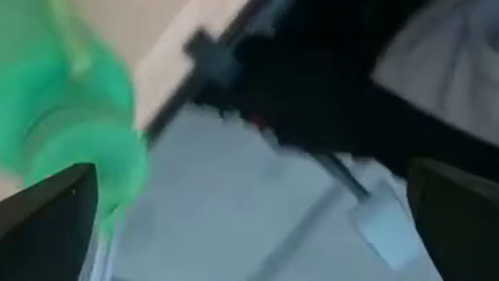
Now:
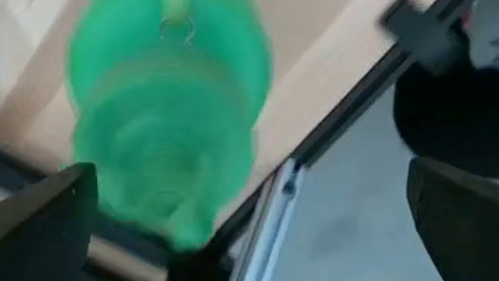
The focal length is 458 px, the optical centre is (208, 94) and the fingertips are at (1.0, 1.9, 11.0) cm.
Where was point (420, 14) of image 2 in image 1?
[214, 44]
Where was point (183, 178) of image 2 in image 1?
[113, 184]
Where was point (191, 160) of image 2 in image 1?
[115, 172]
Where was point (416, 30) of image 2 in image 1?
[210, 54]
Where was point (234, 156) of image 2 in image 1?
[137, 167]
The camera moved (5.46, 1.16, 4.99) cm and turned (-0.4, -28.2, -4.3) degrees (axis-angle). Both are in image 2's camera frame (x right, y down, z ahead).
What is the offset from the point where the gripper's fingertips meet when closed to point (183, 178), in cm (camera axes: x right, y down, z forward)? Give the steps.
Match in image 1: (113, 184)
Lens distortion: small
Without the rotation = (113, 184) rotated by (0.4, 28.2, 4.3) degrees = (337, 183)
Parallax in x = 337 - 183 = 154 px
Pixels from centre = 337 - 208 = 129 px
Depth = (focal length × move right - pixels from centre × move ahead) / parallax = (458 × 5.46 - 129 × 4.99) / 154 = (2500.68 - 643.71) / 154 = 1856.97 / 154 = 12.1 cm
Right of the camera = (x - centre x) × depth / focal length = (183 - 208) × 12.1 / 458 = -0.7 cm
Down from the camera = (y - centre y) × depth / focal length = (178 - 94) × 12.1 / 458 = 2.2 cm
Offset = (right, down, depth) - fingertips = (-0.7, 2.2, 12.1) - (1.0, 1.9, 11.0) = (-1.7, 0.3, 1.1) cm
Between the fingers? maybe
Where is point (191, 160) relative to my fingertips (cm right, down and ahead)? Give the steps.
Match in image 1: (115, 172)
Lens distortion: small
Without the rotation = (115, 172) rotated by (0.4, 28.2, 4.3) degrees = (340, 172)
Parallax in x = 340 - 191 = 149 px
Pixels from centre = 340 - 208 = 132 px
Depth = (focal length × move right - pixels from centre × move ahead) / parallax = (458 × 5.46 - 132 × 4.99) / 149 = (2500.68 - 658.68) / 149 = 1842 / 149 = 12.4 cm
Right of the camera = (x - centre x) × depth / focal length = (191 - 208) × 12.4 / 458 = -0.5 cm
Down from the camera = (y - centre y) × depth / focal length = (160 - 94) × 12.4 / 458 = 1.8 cm
Offset = (right, down, depth) - fingertips = (-0.5, 1.8, 12.4) - (1.0, 1.9, 11.0) = (-1.5, -0.1, 1.4) cm
Between the fingers? maybe
